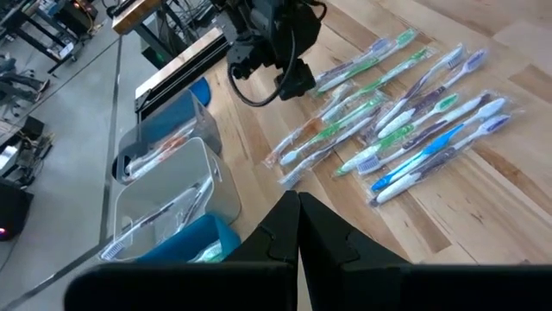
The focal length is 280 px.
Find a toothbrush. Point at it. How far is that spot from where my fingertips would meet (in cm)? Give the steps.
Where the fingertips would meet: pixel (303, 207), depth: about 11.0 cm
Toothbrush: pixel (497, 121), depth: about 31.5 cm
Forward = object depth - fingertip depth = 31.5 - 11.0 = 20.5 cm
Right of the fingertips: about 24.0 cm
Down from the fingertips: about -6.1 cm
Straight-line distance = sqrt(forward^2 + right^2 + down^2) = sqrt(20.5^2 + 24.0^2 + (-6.1)^2) = 32.1 cm
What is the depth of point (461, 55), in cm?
38.7
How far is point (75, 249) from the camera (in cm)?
216.4
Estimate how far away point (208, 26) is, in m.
2.57
